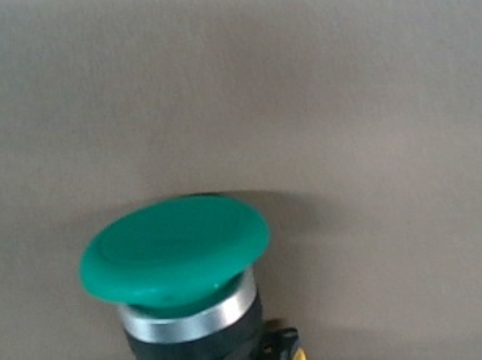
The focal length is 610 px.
Seen from the camera, the green button @ (166, 258) lies at a depth of 11.7 cm.
Along its longest axis, the green button @ (166, 258) measures 3.8 cm.
